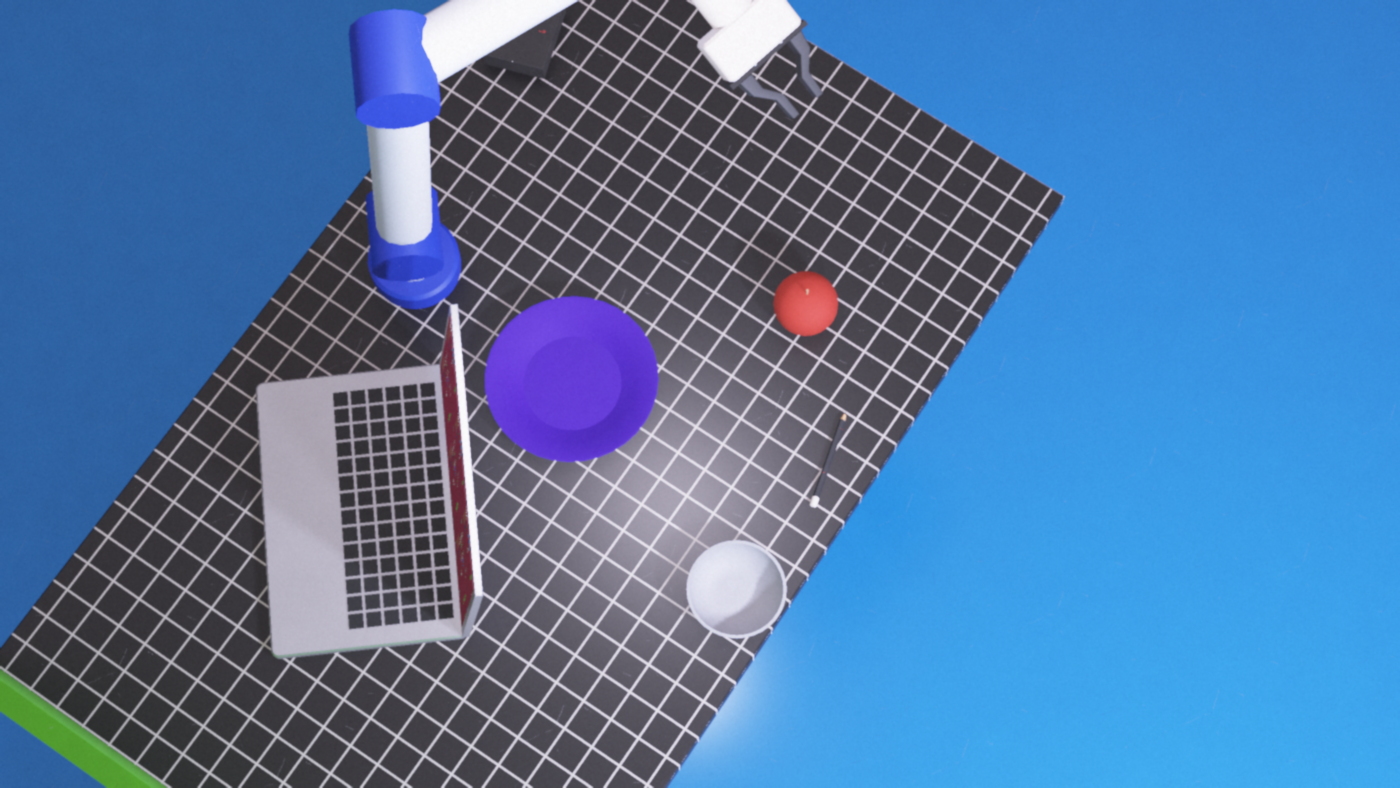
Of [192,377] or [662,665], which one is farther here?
[192,377]

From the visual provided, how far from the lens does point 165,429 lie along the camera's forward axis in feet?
10.713

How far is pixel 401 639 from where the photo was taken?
2485 mm

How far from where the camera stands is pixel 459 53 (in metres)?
2.145

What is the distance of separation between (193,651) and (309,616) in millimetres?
128

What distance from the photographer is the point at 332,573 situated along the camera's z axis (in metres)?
2.506

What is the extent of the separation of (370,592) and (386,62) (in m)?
0.646

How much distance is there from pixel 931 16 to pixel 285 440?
4.394ft

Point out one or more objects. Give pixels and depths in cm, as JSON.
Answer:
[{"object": "pencil", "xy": [828, 461], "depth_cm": 254.7}, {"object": "laptop", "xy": [369, 507], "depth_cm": 252.7}]

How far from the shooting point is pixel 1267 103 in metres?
3.407

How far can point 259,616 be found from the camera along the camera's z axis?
250.5 centimetres

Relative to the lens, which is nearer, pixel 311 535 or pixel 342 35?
pixel 311 535

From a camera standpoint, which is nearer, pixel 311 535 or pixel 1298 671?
pixel 311 535

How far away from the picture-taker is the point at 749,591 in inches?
98.71

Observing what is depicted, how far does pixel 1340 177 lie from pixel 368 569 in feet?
5.298

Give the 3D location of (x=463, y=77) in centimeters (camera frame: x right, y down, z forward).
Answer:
(-27.0, -36.1, 269.0)

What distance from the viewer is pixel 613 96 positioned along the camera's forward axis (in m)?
2.683

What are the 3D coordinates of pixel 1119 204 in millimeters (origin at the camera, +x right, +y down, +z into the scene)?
(598, -270, 3361)
